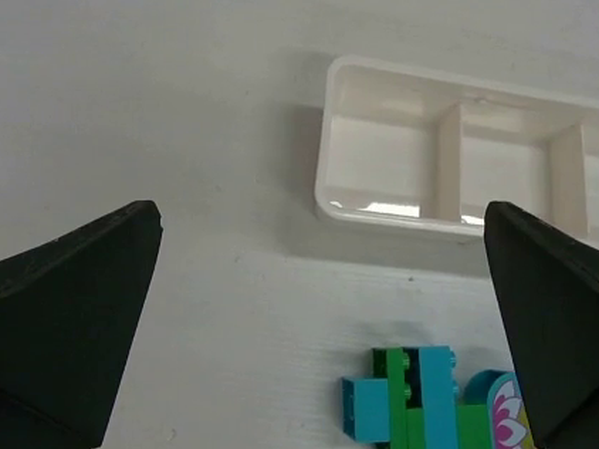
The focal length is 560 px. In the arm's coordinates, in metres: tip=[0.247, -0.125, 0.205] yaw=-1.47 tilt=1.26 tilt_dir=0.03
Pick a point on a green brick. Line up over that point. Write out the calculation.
Green brick: at (476, 442)
Going straight down, the gripper lands at: (271, 297)
Error right in the image ≈ 0.114 m
Error up in the image ≈ -0.080 m
Image right, in the arm's axes = (cos(yaw), sin(yaw)) = (cos(-1.47), sin(-1.47)) = (0.101, -0.995)
Image up, in the arm's axes = (-sin(yaw), cos(yaw)) = (0.995, 0.101)
Move = error right × image right + error up × image up = 0.114 × (0.101, -0.995) + (-0.080) × (0.995, 0.101) = (-0.068, -0.122) m
Goal = tip + move = (0.247, -0.125) + (-0.068, -0.122) = (0.179, -0.247) m
Distance to move = √((-0.068)² + (-0.122)²) = 0.140 m
Lined up to begin with (within 0.02 m)? 0.140 ≥ 0.02, so no
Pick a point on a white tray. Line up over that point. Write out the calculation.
White tray: at (422, 145)
Going straight down, the gripper lands at: (271, 297)
Error right in the image ≈ 0.099 m
Error up in the image ≈ 0.102 m
Image right, in the arm's axes = (cos(yaw), sin(yaw)) = (cos(-1.47), sin(-1.47)) = (0.101, -0.995)
Image up, in the arm's axes = (-sin(yaw), cos(yaw)) = (0.995, 0.101)
Move = error right × image right + error up × image up = 0.099 × (0.101, -0.995) + 0.102 × (0.995, 0.101) = (0.111, -0.088) m
Goal = tip + move = (0.247, -0.125) + (0.111, -0.088) = (0.358, -0.213) m
Distance to move = √(0.111² + (-0.088)²) = 0.142 m
Lined up to begin with (within 0.02 m)? 0.142 ≥ 0.02, so no
